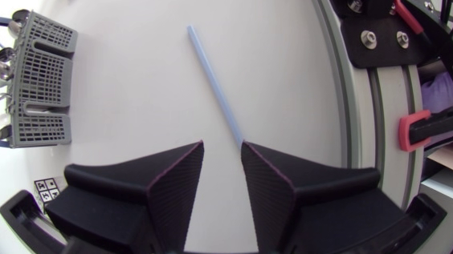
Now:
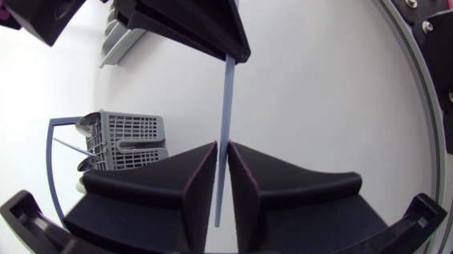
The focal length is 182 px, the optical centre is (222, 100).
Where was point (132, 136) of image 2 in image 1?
[48, 40]
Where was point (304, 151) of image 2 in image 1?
[178, 52]
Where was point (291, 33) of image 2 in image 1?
out of view
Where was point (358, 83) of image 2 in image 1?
out of view
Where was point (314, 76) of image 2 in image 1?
out of view
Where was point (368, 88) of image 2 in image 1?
[254, 3]
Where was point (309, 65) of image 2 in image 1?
out of view
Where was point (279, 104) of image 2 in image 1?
[168, 11]
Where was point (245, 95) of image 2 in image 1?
[144, 6]
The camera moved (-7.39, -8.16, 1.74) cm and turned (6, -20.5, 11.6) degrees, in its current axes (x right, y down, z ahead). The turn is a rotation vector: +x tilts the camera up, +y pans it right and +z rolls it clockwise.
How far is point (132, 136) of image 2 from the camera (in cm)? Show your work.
Same point in image 1: (48, 40)
Lens distortion: too large to triangulate
Depth: about 26.3 cm
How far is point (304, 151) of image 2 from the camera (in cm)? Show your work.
Same point in image 1: (178, 52)
Lens distortion: too large to triangulate
Depth: about 17.5 cm
